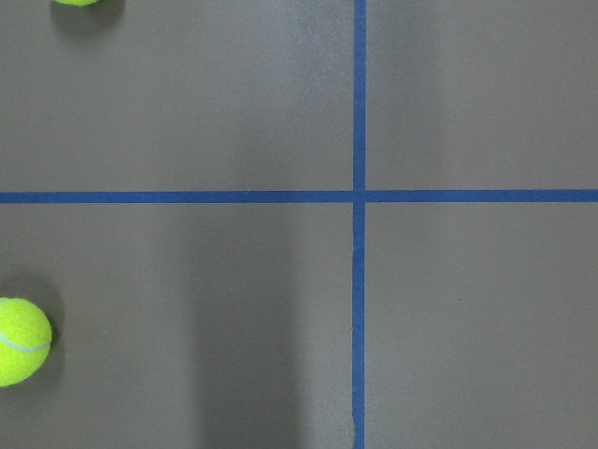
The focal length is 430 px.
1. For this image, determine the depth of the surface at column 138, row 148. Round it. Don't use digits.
thirty-eight centimetres
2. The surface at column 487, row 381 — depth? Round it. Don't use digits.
thirty-five centimetres
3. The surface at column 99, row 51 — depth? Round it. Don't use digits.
thirty-eight centimetres
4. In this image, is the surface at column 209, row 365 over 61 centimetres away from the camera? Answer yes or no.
no
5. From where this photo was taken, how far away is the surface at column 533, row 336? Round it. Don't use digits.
thirty-five centimetres
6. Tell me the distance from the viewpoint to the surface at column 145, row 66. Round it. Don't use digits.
thirty-eight centimetres
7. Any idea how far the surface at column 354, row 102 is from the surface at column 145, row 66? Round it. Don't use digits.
nineteen centimetres
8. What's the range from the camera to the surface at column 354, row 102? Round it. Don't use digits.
thirty-six centimetres
